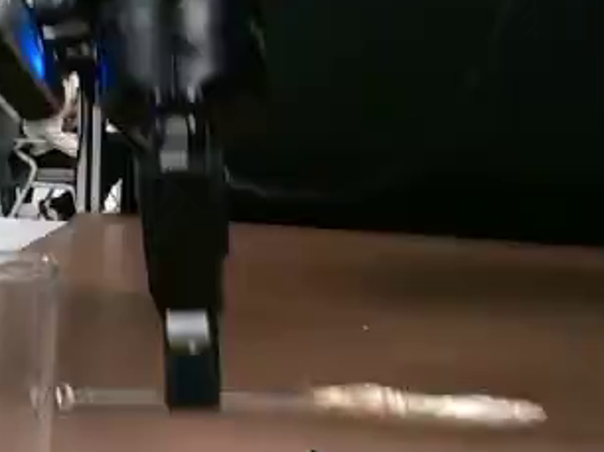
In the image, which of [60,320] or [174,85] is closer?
[174,85]

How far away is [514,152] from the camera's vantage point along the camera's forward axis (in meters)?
1.27

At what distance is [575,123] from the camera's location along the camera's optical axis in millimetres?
1257

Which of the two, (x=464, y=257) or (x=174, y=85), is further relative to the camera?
(x=464, y=257)

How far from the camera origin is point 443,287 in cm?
93.2

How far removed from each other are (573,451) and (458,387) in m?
0.11

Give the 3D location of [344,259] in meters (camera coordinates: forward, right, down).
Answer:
(1.045, 0.052, 0.045)

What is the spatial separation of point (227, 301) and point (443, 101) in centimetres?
60.9

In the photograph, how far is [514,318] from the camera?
2.670 ft

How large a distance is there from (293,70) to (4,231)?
52.0 centimetres

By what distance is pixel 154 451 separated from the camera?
17.63 inches

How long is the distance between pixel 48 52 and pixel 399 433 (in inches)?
12.80

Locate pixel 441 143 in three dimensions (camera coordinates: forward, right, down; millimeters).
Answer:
(1264, 213, -131)

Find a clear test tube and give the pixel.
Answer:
(2,427)

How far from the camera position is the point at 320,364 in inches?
24.68

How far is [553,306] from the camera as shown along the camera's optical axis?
2.866ft

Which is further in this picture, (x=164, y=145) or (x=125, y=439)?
(x=125, y=439)

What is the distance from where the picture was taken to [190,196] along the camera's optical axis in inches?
12.10
